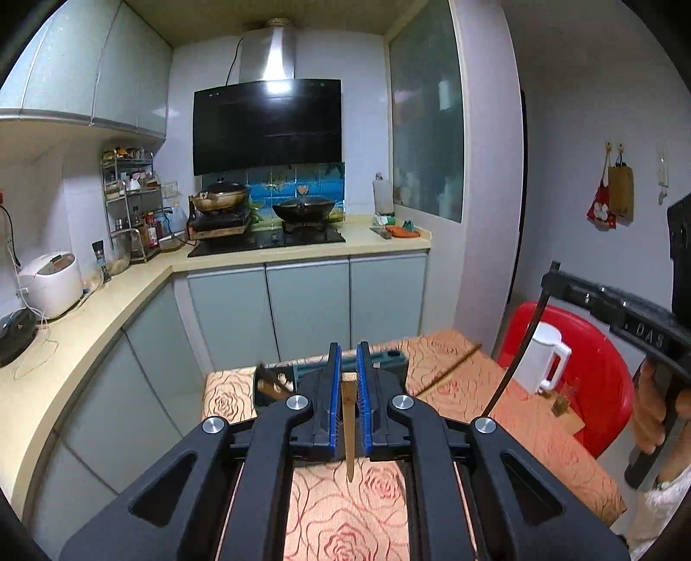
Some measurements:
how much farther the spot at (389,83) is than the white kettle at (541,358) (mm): 670
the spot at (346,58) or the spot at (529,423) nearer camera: spot at (529,423)
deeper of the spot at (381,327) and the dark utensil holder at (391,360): spot at (381,327)
